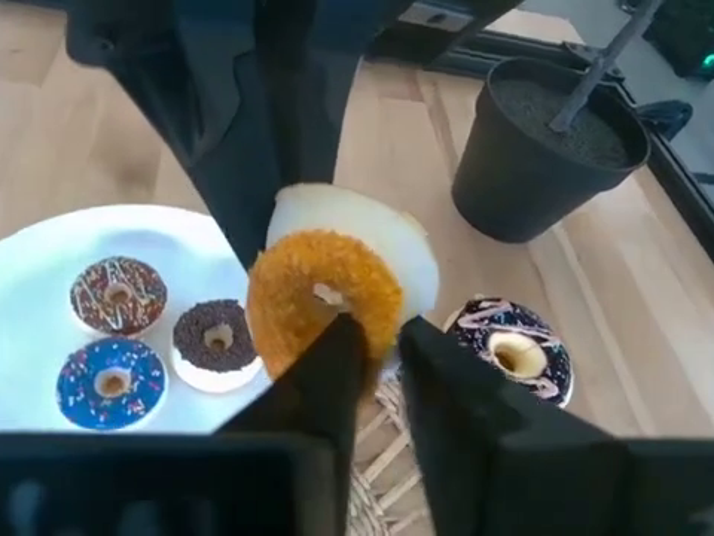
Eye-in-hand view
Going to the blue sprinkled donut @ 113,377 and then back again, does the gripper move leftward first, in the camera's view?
yes
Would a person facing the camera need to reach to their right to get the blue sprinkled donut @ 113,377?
yes
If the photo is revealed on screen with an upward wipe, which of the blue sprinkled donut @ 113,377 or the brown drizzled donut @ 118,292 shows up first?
the blue sprinkled donut
